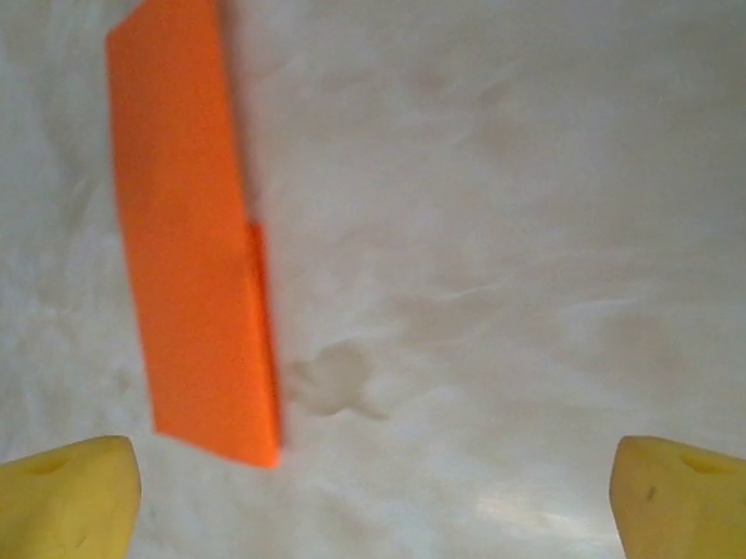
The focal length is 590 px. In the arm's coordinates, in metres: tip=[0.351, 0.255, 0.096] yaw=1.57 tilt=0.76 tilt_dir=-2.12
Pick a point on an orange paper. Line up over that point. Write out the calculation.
Orange paper: at (191, 239)
Going straight down, the gripper lands at: (567, 355)
Gap right in the picture: about -0.157 m
Gap up in the picture: about 0.025 m
Picture right, in the arm's axes = (cos(yaw), sin(yaw)) = (cos(1.57), sin(1.57)) = (0.001, 1.000)
Picture up, in the arm's axes = (-sin(yaw), cos(yaw)) = (-1.000, 0.001)
Move = gap right * picture right + gap up * picture up = -0.157 * (0.001, 1.000) + 0.025 * (-1.000, 0.001) = (-0.025, -0.157) m
Goal = tip + move = (0.351, 0.255) + (-0.025, -0.157) = (0.326, 0.098) m
Distance to move = sqrt((-0.025)^2 + (-0.157)^2) = 0.159 m
Already lined up (within 0.02 m)? 0.159 >= 0.02, so no
